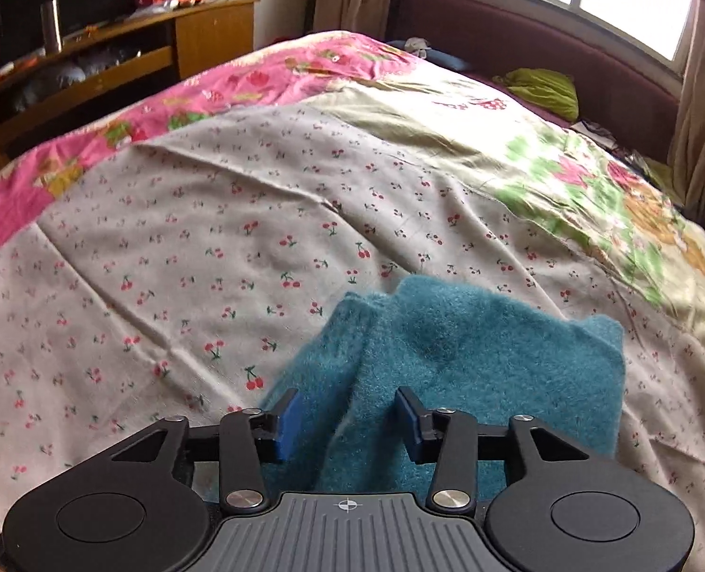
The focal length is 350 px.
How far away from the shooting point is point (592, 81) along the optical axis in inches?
49.03

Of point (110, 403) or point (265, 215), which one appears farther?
point (265, 215)

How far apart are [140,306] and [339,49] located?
36.73 inches

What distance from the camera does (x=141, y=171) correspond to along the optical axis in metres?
0.373

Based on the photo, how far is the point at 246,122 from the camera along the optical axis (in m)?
0.426

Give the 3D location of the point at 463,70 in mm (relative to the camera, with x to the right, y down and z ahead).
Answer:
(546, -1080, 1455)

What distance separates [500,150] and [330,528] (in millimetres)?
645

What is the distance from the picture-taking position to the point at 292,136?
41.2 cm

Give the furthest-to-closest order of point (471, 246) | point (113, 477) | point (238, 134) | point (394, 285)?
point (238, 134), point (471, 246), point (394, 285), point (113, 477)

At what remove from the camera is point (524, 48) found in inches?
53.49

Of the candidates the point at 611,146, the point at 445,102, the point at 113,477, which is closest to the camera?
the point at 113,477

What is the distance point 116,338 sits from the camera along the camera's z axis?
238 mm

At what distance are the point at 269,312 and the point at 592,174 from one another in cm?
71.0

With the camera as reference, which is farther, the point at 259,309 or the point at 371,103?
the point at 371,103

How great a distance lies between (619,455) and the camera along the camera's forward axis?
0.221m

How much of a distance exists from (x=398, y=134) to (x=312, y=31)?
6.172ft

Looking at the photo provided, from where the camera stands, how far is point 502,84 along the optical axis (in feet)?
4.680

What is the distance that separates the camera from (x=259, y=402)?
0.221 m

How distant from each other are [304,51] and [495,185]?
700 mm

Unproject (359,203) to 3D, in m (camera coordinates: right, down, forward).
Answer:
(0.007, -0.082, 0.347)

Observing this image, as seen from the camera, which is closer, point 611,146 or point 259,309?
point 259,309

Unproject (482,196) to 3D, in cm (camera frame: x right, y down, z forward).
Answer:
(16.5, -11.5, 41.8)

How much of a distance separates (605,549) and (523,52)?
79.64 inches
